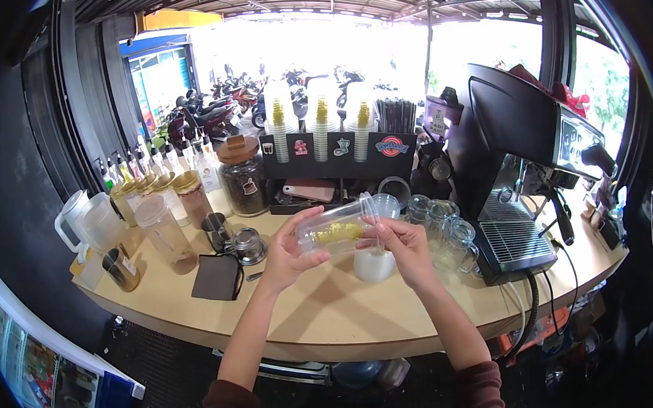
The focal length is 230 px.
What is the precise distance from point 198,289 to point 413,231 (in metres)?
0.502

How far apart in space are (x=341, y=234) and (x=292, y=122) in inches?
15.54

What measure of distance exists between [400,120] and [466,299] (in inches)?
18.43

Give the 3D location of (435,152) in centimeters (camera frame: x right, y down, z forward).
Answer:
(28.7, -13.8, 54.7)

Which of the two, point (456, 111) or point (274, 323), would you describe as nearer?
point (274, 323)

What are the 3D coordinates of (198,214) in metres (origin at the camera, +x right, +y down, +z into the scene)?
(-0.388, 0.028, 0.621)

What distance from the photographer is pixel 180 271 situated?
1.582ft

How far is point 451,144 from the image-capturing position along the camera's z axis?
23.54 inches

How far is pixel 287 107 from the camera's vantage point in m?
0.539

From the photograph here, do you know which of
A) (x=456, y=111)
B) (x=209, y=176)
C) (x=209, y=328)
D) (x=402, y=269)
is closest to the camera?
(x=402, y=269)

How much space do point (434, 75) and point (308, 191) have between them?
441.8 cm

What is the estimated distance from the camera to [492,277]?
395mm

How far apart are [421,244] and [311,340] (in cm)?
29.6

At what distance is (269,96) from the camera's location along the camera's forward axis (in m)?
0.515

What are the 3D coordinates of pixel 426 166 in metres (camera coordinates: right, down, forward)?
(0.265, -0.100, 0.562)

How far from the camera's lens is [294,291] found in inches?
19.25

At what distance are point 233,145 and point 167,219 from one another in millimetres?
264

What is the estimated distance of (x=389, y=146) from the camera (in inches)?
22.14

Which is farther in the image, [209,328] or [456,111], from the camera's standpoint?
[456,111]

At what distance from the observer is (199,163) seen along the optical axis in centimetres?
56.9

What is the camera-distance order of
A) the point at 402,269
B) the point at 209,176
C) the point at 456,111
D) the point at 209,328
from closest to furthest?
the point at 402,269, the point at 209,328, the point at 456,111, the point at 209,176

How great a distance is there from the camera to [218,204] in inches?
25.38
